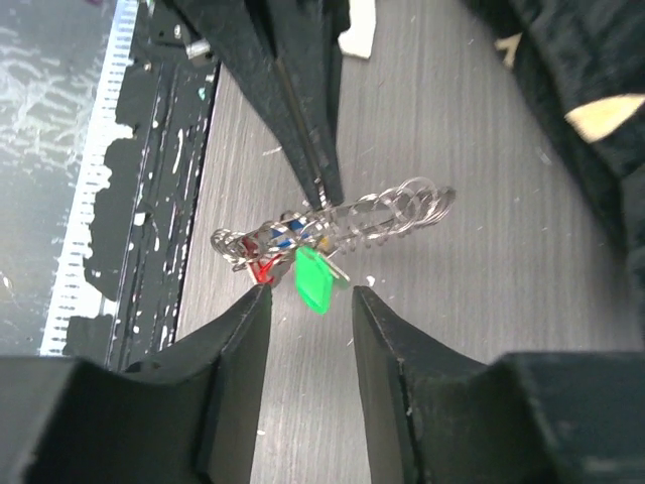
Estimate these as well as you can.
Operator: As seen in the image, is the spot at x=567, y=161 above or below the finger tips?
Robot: above
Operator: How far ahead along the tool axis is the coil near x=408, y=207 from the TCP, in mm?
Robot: approx. 52mm
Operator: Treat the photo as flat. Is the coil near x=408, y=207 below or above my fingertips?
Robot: above
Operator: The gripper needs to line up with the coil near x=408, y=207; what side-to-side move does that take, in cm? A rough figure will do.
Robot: right 5cm
